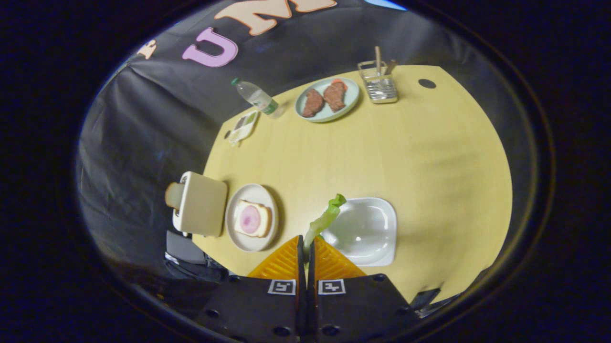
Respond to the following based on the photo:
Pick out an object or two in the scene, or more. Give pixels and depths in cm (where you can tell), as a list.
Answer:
- white tray [377, 238]: 24.3 cm
- round plate [238, 238]: 38.6 cm
- bread [252, 219]: 37.1 cm
- toaster [203, 204]: 41.3 cm
- leafy greens [326, 220]
- yellow worktop [382, 152]: 30.5 cm

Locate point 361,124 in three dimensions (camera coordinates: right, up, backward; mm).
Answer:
(128, 152, -353)

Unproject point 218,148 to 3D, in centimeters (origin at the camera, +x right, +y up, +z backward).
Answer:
(-46.0, 16.8, -68.5)

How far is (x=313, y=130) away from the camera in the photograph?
0.415 m

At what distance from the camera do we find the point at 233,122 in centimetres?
72.3

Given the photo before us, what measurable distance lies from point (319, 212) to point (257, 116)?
53.4cm

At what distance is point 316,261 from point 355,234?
7.61 inches

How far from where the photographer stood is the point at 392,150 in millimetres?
295

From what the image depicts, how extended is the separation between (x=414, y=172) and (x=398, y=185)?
4.5 cm

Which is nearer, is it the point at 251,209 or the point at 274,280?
the point at 274,280

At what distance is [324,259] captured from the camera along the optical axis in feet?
0.325

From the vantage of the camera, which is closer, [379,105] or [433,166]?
[433,166]

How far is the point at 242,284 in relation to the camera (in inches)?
2.36

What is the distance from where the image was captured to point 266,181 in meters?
0.429

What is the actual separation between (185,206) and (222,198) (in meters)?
0.146

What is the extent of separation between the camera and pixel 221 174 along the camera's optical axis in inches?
22.79

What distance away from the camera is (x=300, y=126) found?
0.446m

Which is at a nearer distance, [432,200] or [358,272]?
[358,272]
